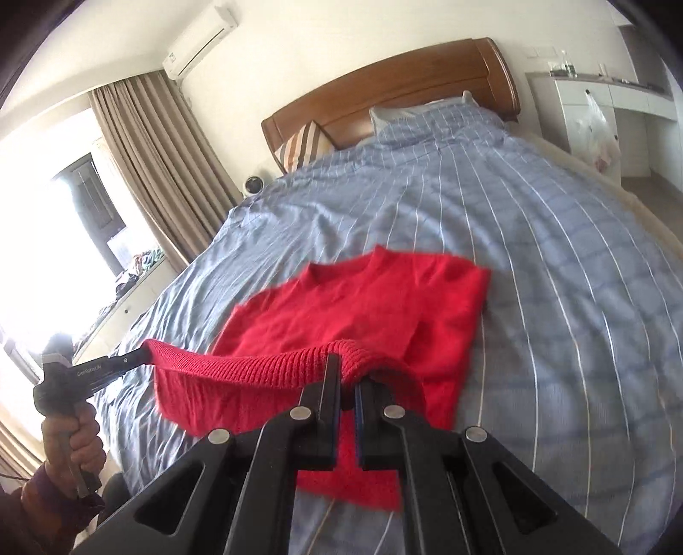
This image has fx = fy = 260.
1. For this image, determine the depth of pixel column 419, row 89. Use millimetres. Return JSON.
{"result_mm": 1214}
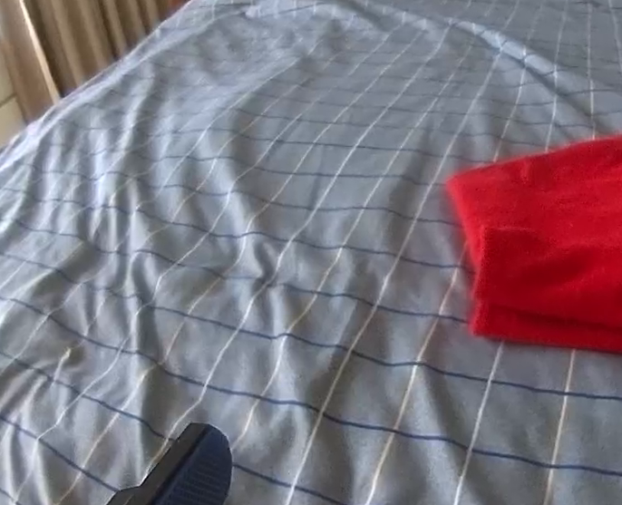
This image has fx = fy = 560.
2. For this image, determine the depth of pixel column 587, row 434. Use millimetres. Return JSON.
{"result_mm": 286}
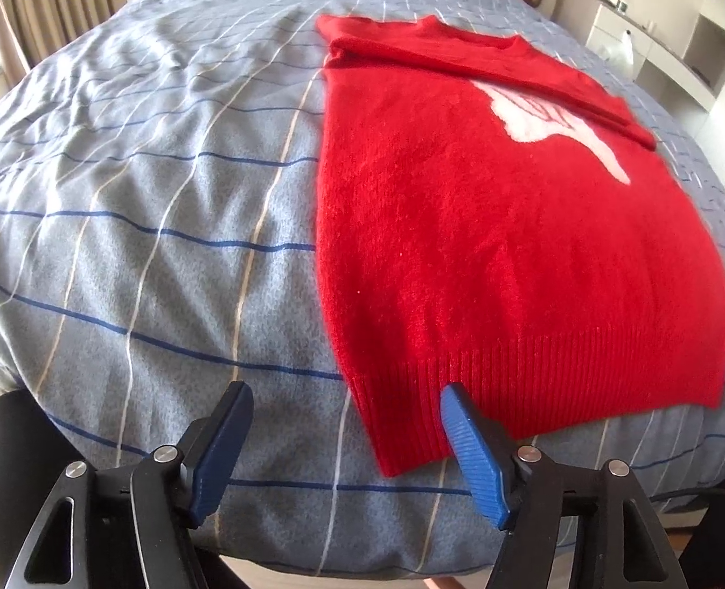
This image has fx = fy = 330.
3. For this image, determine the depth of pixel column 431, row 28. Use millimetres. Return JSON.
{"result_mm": 315}
